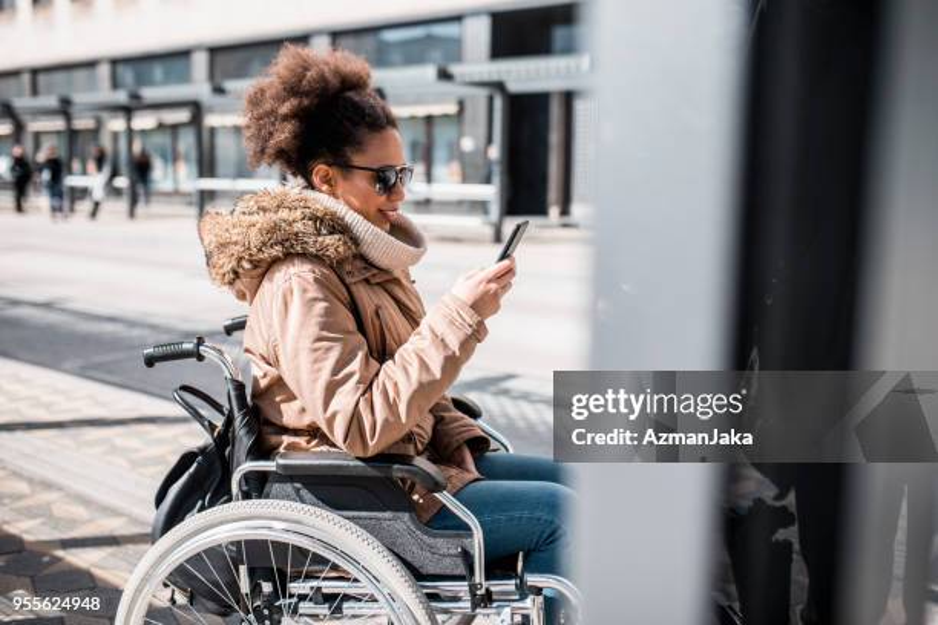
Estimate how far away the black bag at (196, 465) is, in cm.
229.9
